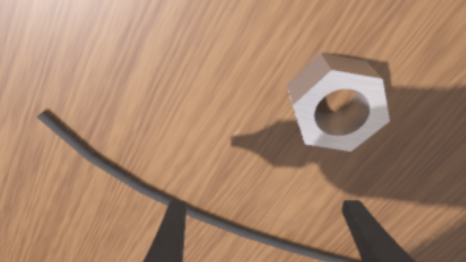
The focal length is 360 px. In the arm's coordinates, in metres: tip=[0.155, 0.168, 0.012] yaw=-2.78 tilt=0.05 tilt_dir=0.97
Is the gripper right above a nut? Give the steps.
Nut: at (348, 119)
Going straight down, the gripper lands at: (255, 137)
Error right in the picture ≈ 0.042 m
Error up in the picture ≈ 0.018 m
Picture right, in the arm's axes = (cos(yaw), sin(yaw)) = (cos(-2.78), sin(-2.78)) = (-0.935, -0.354)
Picture up, in the arm's axes = (-sin(yaw), cos(yaw)) = (0.354, -0.935)
Move = error right × picture right + error up × picture up = 0.042 × (-0.935, -0.354) + 0.018 × (0.354, -0.935) = (-0.033, -0.032) m
Target = tip + move = (0.155, 0.168) + (-0.033, -0.032) = (0.122, 0.136) m
Distance to move = √((-0.033)² + (-0.032)²) = 0.046 m
Lined up (within 0.02 m)? 0.046 ≥ 0.02, so no
